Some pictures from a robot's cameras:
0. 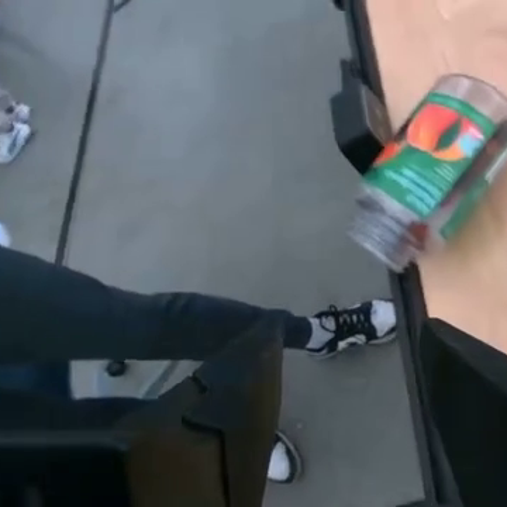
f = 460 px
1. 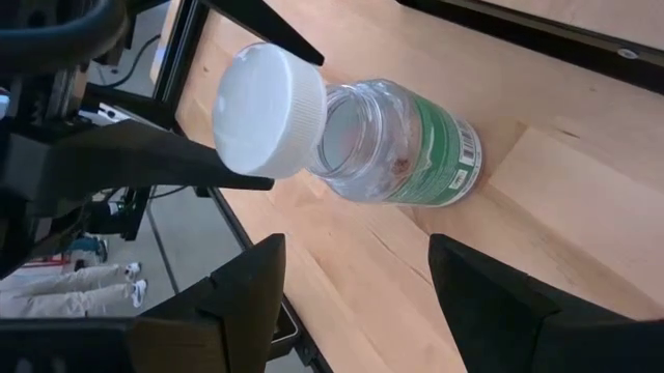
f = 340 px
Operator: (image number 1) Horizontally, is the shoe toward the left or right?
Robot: left
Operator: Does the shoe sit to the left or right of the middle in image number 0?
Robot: right
